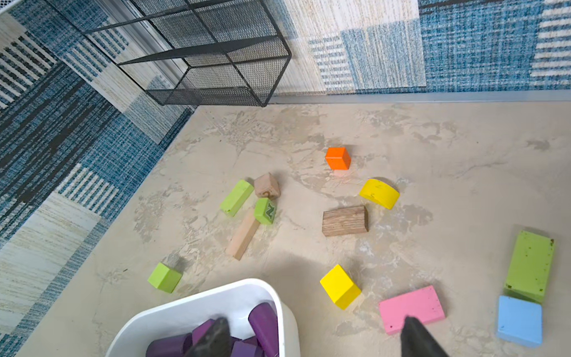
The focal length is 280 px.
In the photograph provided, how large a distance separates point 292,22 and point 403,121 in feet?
0.84

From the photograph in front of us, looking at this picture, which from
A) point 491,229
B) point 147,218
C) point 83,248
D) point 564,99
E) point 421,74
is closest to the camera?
point 491,229

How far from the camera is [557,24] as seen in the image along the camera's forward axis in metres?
0.31

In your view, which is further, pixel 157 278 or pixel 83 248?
pixel 83 248

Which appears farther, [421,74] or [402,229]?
[421,74]

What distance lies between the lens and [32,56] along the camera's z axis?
0.61 m

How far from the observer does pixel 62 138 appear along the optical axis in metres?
0.66

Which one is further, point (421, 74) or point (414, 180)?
point (421, 74)

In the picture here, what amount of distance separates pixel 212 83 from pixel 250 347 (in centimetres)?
58.1

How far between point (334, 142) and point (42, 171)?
0.61 meters

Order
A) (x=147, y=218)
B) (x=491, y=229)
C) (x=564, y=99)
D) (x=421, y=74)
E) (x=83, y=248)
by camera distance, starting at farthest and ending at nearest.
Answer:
(x=83, y=248), (x=147, y=218), (x=421, y=74), (x=564, y=99), (x=491, y=229)

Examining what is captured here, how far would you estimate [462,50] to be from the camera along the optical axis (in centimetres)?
38.6

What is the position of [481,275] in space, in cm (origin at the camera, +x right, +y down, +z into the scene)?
(20.5, 9.5, 27.3)

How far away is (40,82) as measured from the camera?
62.4 centimetres

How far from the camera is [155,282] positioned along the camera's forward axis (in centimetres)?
46.2

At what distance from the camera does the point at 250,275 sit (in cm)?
41.8

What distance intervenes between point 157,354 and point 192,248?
15.7 centimetres

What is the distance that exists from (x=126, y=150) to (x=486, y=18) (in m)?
0.79

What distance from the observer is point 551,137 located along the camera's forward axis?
0.31 meters

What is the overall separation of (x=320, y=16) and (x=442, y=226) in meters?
0.36

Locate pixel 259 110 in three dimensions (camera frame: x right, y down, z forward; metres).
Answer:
(-0.056, -0.143, 0.648)

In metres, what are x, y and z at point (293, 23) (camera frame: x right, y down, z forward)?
(0.017, -0.258, 0.503)

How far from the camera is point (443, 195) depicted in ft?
1.10
